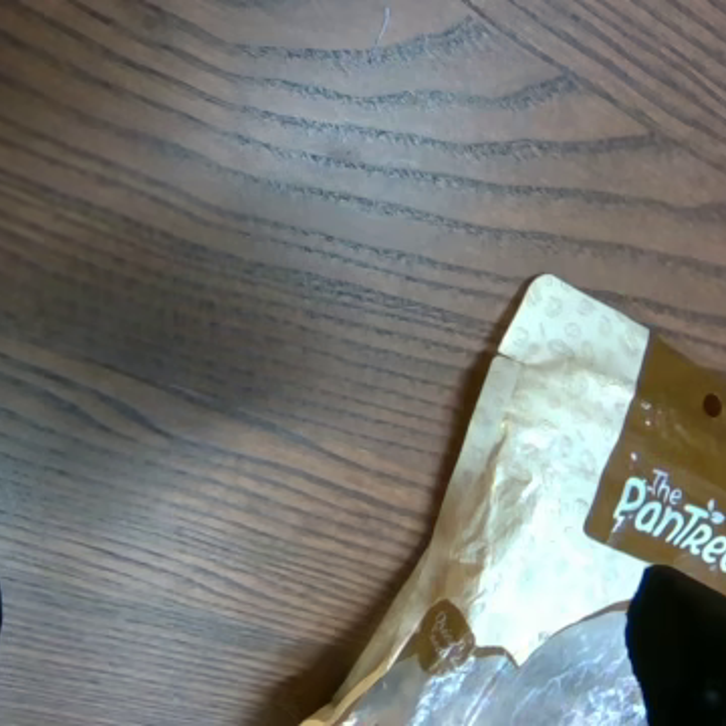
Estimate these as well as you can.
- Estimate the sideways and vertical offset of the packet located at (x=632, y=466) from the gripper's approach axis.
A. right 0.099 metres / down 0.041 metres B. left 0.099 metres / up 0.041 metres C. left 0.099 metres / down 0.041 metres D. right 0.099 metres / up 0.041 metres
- A. right 0.099 metres / down 0.041 metres
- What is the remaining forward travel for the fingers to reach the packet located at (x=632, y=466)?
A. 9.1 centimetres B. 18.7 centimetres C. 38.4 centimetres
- A. 9.1 centimetres
